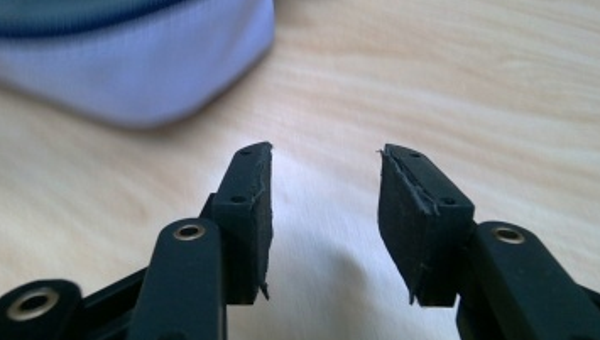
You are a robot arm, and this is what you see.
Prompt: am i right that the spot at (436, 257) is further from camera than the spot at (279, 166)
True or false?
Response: false

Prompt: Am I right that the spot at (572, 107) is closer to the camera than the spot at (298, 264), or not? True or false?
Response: false

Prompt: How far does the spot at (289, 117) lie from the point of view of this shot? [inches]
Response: 6.1 inches

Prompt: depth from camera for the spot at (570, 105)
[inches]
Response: 6.7 inches

